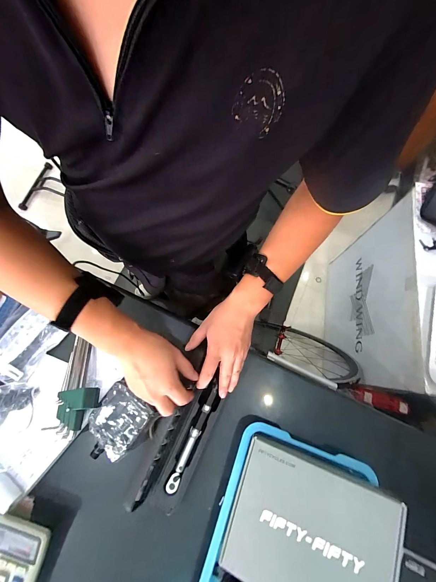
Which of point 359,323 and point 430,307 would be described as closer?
point 430,307

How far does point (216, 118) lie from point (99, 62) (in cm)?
8.1

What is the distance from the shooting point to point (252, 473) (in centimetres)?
36.3

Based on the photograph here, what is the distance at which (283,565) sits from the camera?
32.6 centimetres

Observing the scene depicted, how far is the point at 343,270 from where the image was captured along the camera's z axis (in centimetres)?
126.8

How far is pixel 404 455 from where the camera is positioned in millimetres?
406

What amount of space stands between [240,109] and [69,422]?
0.49 metres

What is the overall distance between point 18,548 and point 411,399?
1383 mm

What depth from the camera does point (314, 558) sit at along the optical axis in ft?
1.06

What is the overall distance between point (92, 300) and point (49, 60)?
0.23m

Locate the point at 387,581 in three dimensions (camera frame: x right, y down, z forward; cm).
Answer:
(21.3, 36.5, 29.8)

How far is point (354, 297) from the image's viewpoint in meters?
1.12

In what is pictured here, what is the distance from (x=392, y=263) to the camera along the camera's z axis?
34.45 inches

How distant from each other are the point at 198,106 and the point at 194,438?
0.46 meters

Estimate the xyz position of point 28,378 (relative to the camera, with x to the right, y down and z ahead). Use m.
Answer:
(-0.368, 0.171, 0.462)

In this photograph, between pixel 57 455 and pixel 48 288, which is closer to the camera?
pixel 48 288

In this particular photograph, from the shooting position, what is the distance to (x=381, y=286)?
924 millimetres

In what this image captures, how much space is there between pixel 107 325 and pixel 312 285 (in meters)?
1.32

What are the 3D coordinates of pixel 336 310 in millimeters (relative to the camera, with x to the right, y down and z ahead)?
(639, 105, 1275)

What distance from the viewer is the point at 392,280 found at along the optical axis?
854 mm

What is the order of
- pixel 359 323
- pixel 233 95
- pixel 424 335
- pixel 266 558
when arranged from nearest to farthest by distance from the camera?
pixel 233 95 < pixel 266 558 < pixel 424 335 < pixel 359 323

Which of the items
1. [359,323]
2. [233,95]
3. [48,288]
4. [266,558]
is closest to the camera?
[233,95]

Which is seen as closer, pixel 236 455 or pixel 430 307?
pixel 236 455
